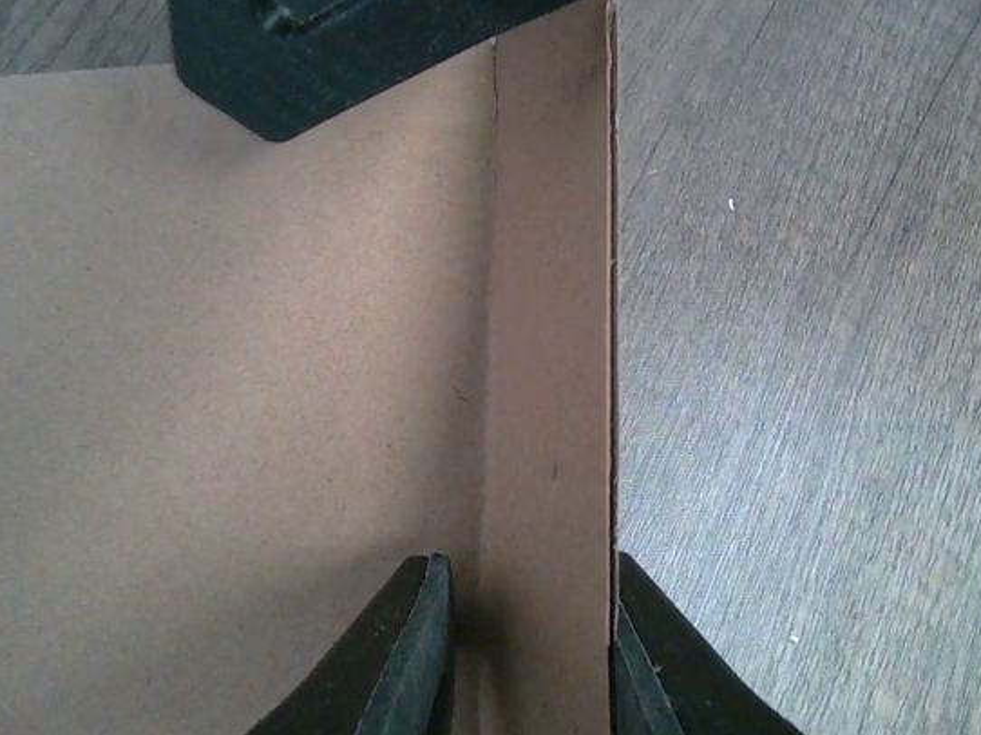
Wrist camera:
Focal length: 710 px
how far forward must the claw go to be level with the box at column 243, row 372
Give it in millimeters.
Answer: 43 millimeters
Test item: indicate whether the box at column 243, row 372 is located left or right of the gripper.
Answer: left
